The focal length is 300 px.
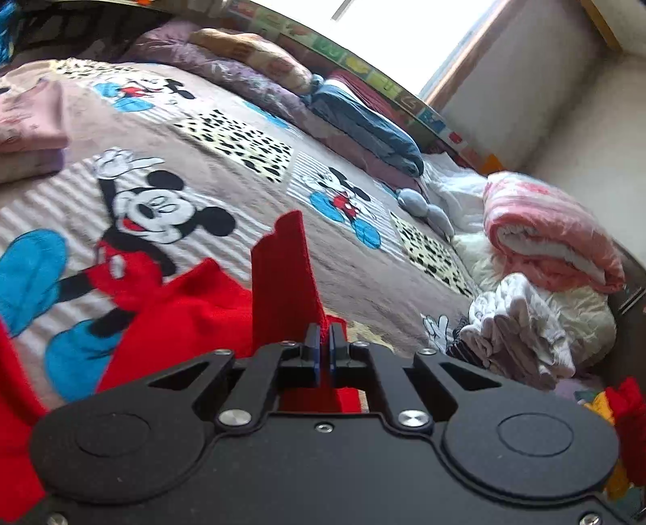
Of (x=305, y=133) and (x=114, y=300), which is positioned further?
(x=305, y=133)

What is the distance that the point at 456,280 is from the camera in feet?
2.496

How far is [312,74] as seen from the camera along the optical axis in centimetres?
111.8

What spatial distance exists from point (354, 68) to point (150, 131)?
120.8 centimetres

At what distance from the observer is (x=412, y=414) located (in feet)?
0.201

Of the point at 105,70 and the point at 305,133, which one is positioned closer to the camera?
the point at 105,70

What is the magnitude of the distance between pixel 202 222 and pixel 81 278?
0.178 meters

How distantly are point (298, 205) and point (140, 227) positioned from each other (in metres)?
0.309

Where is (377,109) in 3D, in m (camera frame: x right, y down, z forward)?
(0.247, -0.705, 1.268)

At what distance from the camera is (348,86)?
1.210m

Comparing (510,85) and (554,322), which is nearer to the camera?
(554,322)

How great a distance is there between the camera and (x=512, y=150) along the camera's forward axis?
5.039 ft

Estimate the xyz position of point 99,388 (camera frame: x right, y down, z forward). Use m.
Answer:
(-0.160, 0.090, 0.154)

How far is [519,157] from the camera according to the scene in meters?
1.562

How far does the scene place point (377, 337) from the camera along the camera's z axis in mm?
401

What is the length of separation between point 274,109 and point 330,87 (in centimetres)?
25.9

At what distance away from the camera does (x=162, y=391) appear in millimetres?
64
